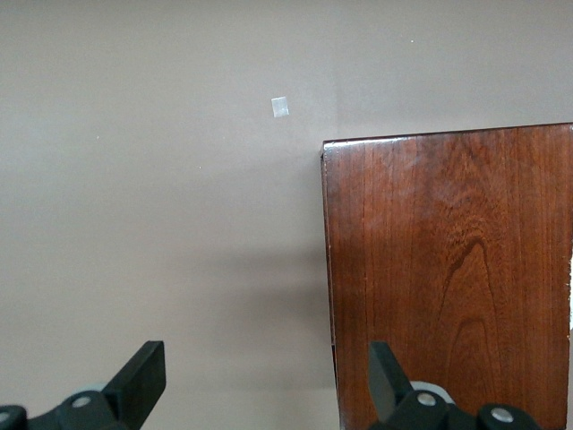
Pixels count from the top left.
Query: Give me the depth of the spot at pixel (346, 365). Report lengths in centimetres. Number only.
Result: 39.4
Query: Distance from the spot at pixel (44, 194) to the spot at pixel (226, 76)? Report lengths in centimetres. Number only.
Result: 38.3
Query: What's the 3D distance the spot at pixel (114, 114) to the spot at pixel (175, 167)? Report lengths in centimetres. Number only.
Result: 13.5
